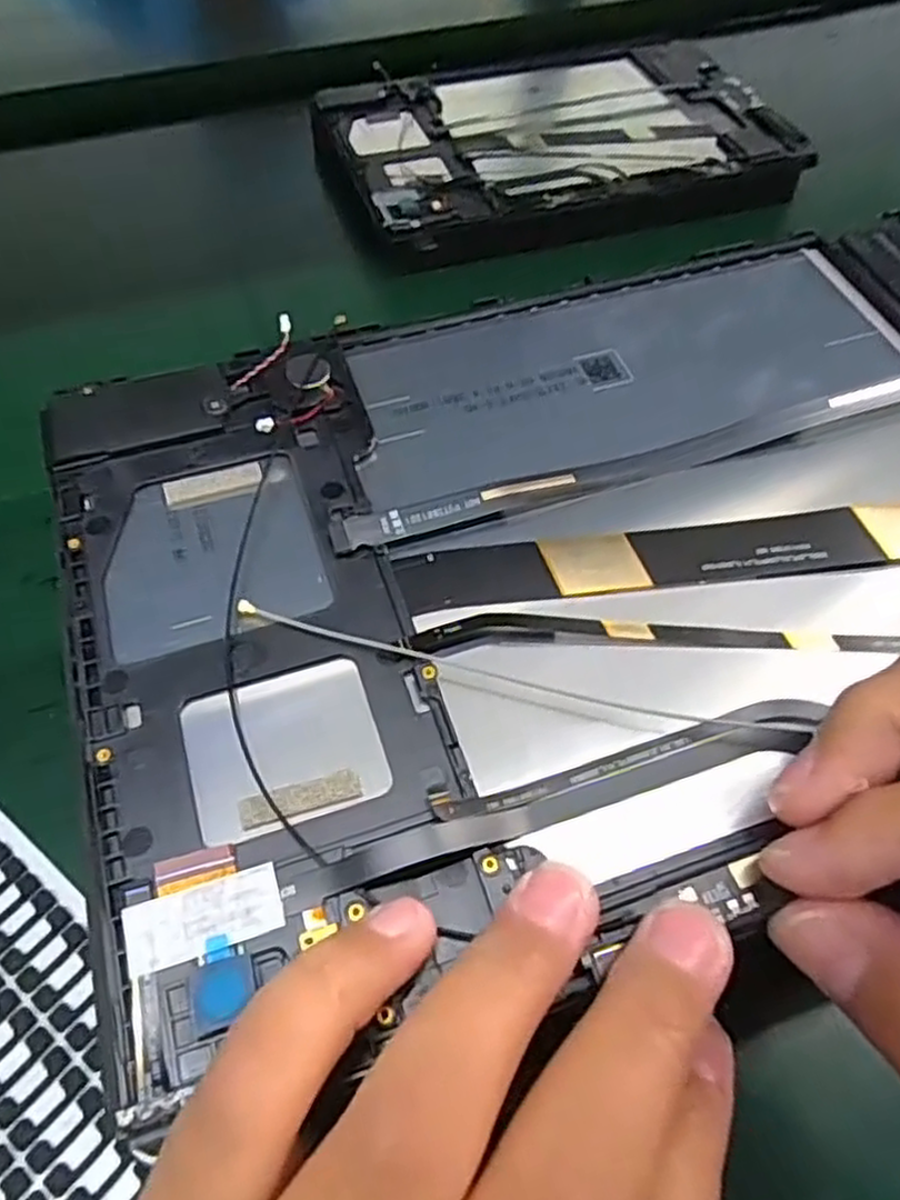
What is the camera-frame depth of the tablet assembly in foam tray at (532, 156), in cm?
43.6
